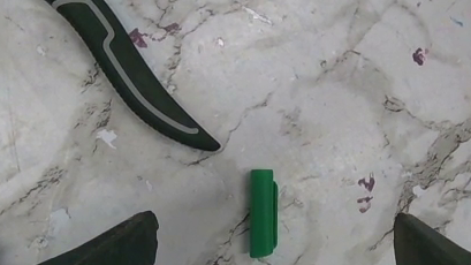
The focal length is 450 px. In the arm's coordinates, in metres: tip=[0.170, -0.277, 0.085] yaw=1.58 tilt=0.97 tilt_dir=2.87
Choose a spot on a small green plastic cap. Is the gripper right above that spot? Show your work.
Small green plastic cap: at (264, 190)
Spot straight below the gripper: (224, 211)
Error right in the picture ≈ 0.017 m
Error up in the picture ≈ 0.010 m
Picture right, in the arm's axes = (cos(yaw), sin(yaw)) = (cos(1.58), sin(1.58)) = (-0.009, 1.000)
Picture up, in the arm's axes = (-sin(yaw), cos(yaw)) = (-1.000, -0.009)
Move = error right * picture right + error up * picture up = 0.017 * (-0.009, 1.000) + 0.010 * (-1.000, -0.009) = (-0.010, 0.017) m
New position = tip + move = (0.170, -0.277) + (-0.010, 0.017) = (0.160, -0.260) m
Distance to move = sqrt((-0.010)^2 + 0.017^2) = 0.01972 m
Lined up (within 0.02 m)? 0.01972 < 0.02, so yes
